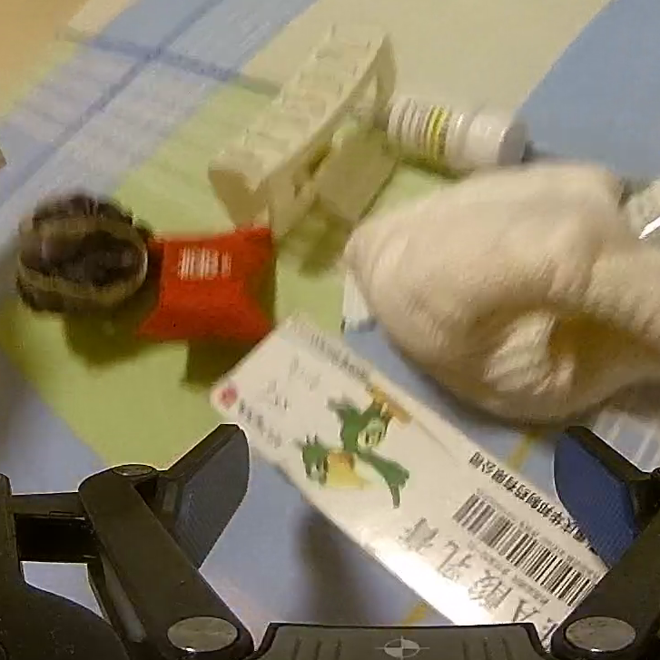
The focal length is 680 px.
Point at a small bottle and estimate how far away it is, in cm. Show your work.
Location: (459, 141)
Opposite edges: (384, 125), (525, 152)
Apparent size = √((525 − 384)² + (152 − 125)²) = 144 px
True size ≈ 5.4 cm
Depth = focal length × true size ÷ apparent size = 680 × 5.4 ÷ 144 = 25.5 cm
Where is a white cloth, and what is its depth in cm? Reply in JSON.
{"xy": [516, 284], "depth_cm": 15.5}
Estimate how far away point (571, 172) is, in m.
0.205
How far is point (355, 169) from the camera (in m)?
0.256
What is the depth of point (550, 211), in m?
0.168
